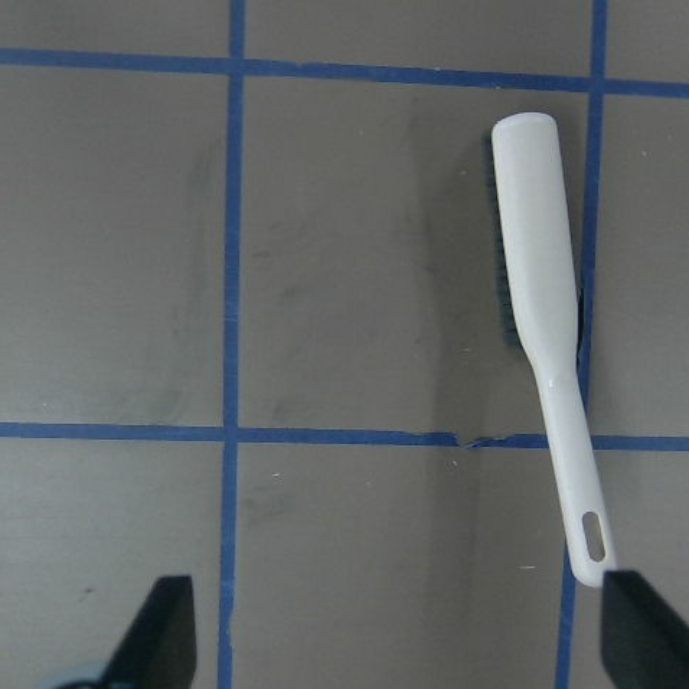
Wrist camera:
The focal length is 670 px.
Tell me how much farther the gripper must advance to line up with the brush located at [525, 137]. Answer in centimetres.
24.1 cm from the fingertips.
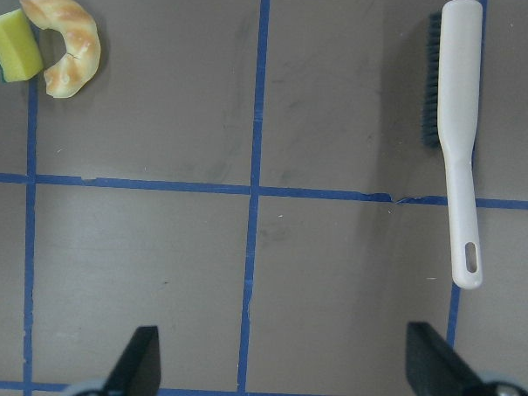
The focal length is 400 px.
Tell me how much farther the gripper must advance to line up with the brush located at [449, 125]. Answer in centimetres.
24.2 cm from the fingertips.
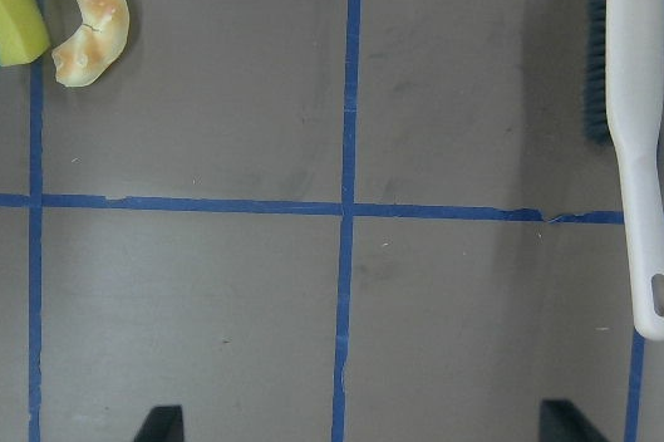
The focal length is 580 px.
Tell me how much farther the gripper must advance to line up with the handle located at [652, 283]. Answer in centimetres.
22.1 cm from the fingertips.
